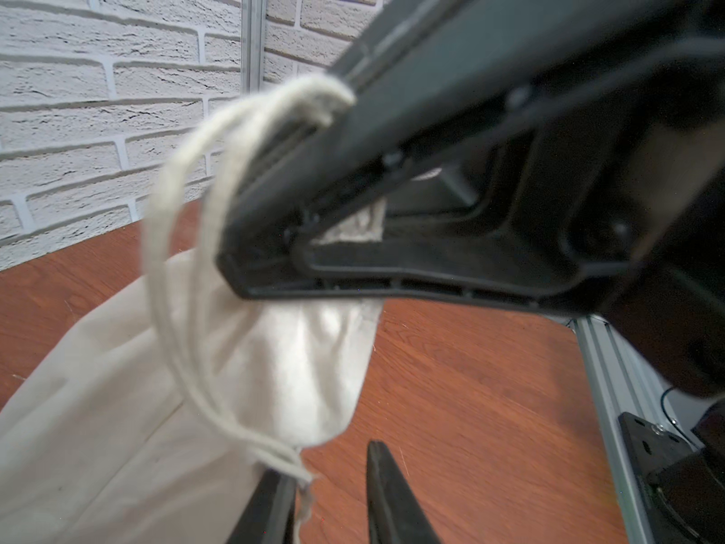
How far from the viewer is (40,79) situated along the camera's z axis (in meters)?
0.32

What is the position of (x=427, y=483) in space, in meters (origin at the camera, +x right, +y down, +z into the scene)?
(0.058, 0.181, 0.279)

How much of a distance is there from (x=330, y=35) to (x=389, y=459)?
2.087 ft

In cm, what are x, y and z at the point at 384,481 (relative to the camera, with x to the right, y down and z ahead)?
(0.5, 4.8, 7.5)

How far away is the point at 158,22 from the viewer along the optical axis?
419mm

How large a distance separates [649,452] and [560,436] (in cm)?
9.5

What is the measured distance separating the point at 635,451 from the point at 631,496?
0.05 m

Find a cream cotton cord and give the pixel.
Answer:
(154, 282)

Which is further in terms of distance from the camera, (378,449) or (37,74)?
(37,74)

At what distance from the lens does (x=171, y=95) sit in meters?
0.47

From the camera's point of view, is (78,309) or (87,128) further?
(87,128)

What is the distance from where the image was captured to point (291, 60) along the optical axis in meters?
0.58

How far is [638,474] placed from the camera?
1.115 feet

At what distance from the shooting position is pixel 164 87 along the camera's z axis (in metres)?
0.46

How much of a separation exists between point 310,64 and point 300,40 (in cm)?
4.0

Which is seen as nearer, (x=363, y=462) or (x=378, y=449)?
(x=378, y=449)

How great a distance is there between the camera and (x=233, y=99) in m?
0.59

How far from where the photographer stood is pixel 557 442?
35.6cm
